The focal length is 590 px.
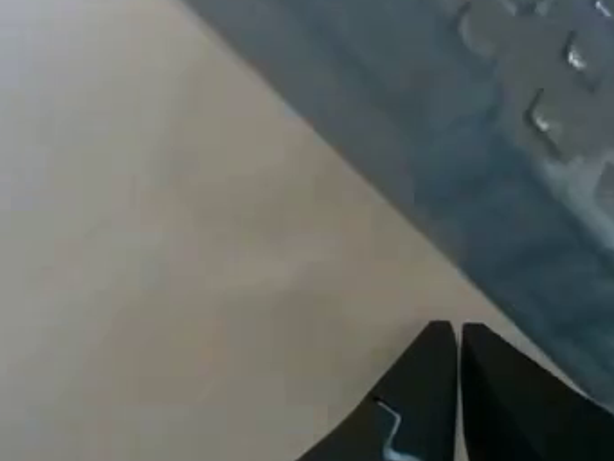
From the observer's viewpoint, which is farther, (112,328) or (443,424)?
(112,328)

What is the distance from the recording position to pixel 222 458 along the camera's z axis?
0.094m

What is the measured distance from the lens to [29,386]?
86mm

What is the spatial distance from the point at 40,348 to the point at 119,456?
0.019 meters

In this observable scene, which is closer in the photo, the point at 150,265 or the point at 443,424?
the point at 443,424

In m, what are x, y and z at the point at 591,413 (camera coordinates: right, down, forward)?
(0.034, 0.022, 0.064)

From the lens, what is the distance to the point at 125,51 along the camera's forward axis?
0.315ft

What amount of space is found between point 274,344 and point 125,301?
0.076 ft

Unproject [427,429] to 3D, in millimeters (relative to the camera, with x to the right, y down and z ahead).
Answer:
(14, 22, 64)

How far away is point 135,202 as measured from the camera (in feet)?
0.303

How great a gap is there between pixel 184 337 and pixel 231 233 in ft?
0.057

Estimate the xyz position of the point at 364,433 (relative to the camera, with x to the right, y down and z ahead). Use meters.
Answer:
(0.006, 0.022, 0.064)

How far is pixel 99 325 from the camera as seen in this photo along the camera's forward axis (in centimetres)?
8.8

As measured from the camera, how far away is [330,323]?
0.323 feet

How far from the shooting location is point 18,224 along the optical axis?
0.283ft

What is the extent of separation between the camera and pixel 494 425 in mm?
76

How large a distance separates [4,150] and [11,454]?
0.139ft

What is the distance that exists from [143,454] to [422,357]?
0.143 ft

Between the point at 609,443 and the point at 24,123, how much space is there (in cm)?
8.8

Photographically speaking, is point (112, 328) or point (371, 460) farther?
point (112, 328)

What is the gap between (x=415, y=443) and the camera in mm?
61
